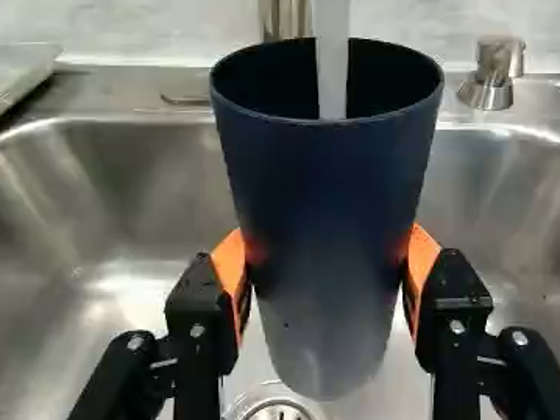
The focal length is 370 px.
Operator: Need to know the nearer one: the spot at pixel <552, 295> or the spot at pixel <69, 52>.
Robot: The nearer to the camera, of the spot at pixel <552, 295> and the spot at pixel <69, 52>, is the spot at pixel <552, 295>.
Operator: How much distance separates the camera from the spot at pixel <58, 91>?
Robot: Measured from the camera, the spot at pixel <58, 91> is 0.402 m away.
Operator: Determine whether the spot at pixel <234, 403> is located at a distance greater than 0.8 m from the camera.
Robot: No
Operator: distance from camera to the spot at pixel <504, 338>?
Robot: The camera is separated from the spot at pixel <504, 338> by 0.120 m.
